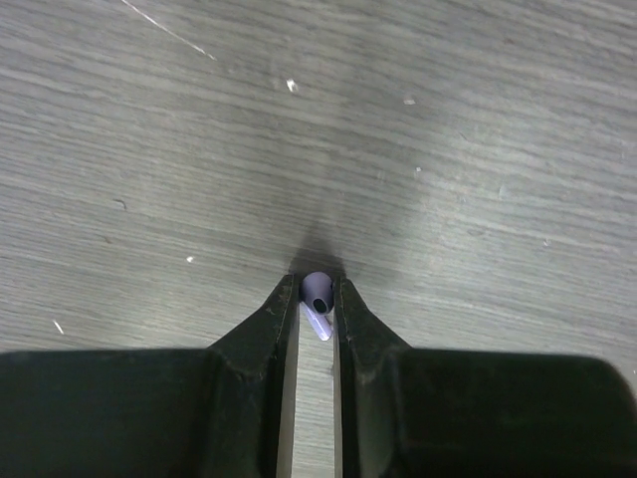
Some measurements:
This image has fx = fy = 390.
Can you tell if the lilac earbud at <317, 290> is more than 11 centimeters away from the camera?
Yes
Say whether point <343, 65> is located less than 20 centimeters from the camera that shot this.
Yes
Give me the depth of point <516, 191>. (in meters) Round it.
Looking through the camera, point <516, 191> is about 0.13 meters away.
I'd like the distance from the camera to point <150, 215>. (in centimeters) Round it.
The distance from the camera to point <150, 215> is 14 centimeters.
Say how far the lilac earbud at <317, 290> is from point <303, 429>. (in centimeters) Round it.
The 3D distance between the lilac earbud at <317, 290> and point <303, 429> comes to 9 centimeters.
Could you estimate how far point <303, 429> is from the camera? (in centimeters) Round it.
Point <303, 429> sits 19 centimeters from the camera.
